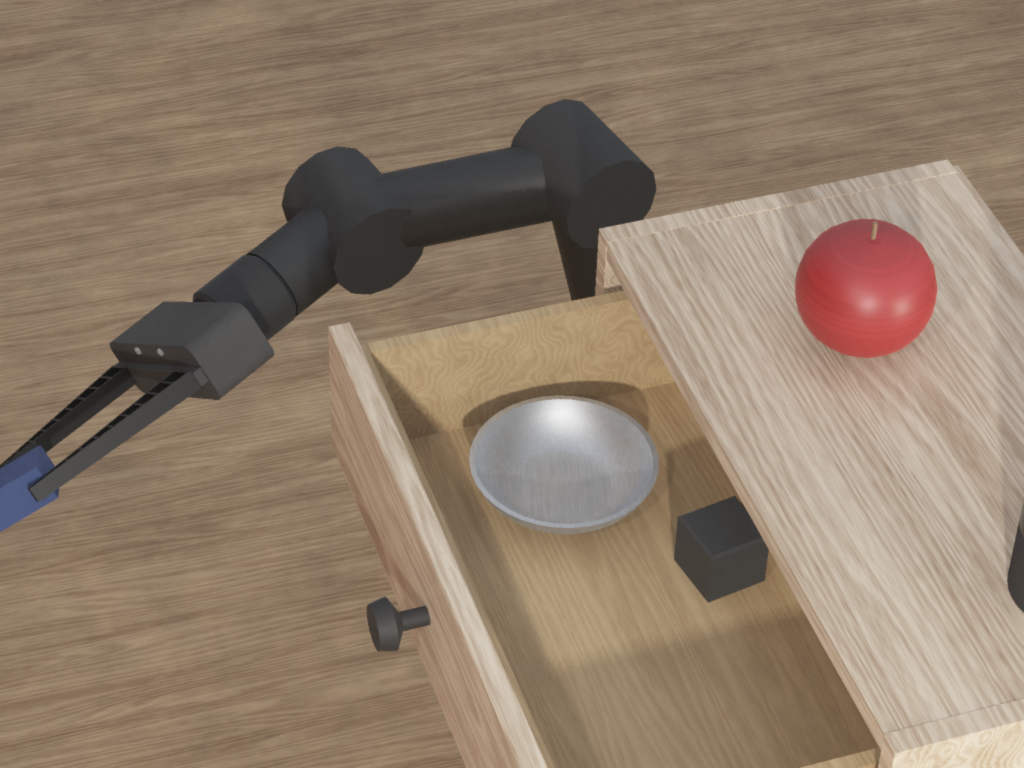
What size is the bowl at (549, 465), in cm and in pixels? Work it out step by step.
Actual size ≈ 10.1 cm
Opposite edges: (470, 465), (658, 465)
Size in pixels = 658 − 470 = 188 px
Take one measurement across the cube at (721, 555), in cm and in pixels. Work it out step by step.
Actual size ≈ 4.7 cm
Opposite edges: (703, 507), (735, 591)
Size in pixels = √((735 − 703)² + (591 − 507)²) = 90 px
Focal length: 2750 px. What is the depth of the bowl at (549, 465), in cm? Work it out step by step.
Depth = focal length × actual size ÷ size in pixels = 2750 × 10.1 ÷ 188 = 147.7 cm
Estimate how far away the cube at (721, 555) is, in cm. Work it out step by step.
Depth = focal length × actual size ÷ size in pixels = 2750 × 4.7 ÷ 90 = 143.6 cm
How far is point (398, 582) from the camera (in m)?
1.417
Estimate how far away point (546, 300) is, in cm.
226.0
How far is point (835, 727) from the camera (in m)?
1.373
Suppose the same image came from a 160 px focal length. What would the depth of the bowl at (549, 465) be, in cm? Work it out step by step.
Depth = focal length × actual size ÷ size in pixels = 160 × 10.1 ÷ 188 = 8.6 cm
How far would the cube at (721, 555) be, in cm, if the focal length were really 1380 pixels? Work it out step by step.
Depth = focal length × actual size ÷ size in pixels = 1380 × 4.7 ÷ 90 = 72.1 cm
